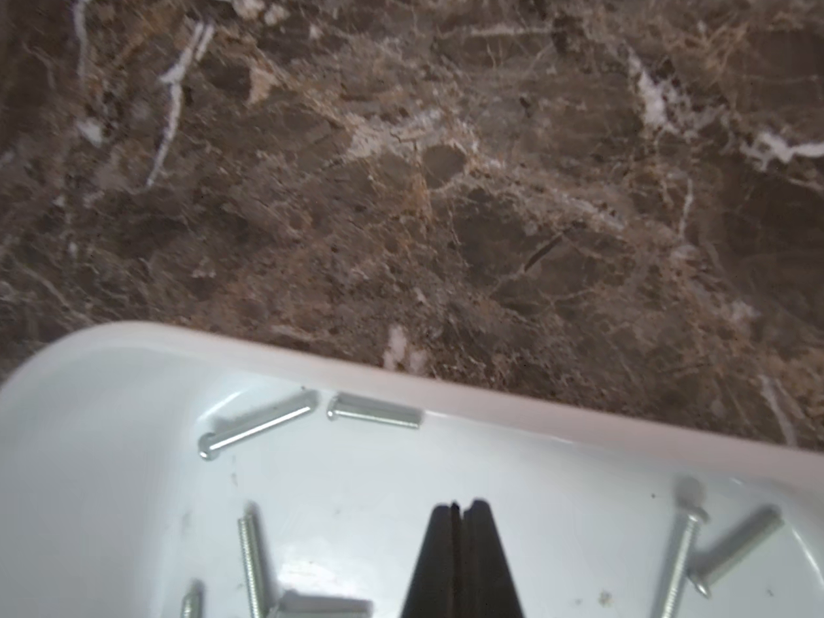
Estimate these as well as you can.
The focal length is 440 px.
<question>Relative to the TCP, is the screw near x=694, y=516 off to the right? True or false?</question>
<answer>true</answer>
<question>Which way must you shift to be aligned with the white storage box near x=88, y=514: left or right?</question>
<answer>left</answer>
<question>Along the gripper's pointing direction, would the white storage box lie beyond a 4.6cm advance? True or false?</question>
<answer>false</answer>
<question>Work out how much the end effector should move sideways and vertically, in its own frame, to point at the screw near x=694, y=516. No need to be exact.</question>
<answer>right: 8cm, down: 4cm</answer>
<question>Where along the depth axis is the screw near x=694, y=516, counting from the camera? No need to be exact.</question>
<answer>14cm</answer>
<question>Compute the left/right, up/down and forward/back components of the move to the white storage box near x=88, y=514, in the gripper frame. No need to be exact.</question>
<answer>left: 11cm, down: 3cm, forward: 3cm</answer>
